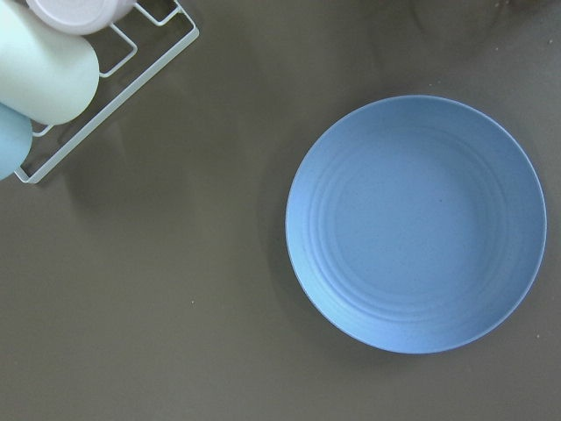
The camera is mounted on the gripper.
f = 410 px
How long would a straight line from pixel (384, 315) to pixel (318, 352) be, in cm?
7.2 centimeters

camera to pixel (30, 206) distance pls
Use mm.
413 millimeters

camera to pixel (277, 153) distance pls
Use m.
0.395 meters

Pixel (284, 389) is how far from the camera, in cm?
39.3 centimeters

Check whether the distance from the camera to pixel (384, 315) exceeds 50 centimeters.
nope

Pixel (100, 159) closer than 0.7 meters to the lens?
yep

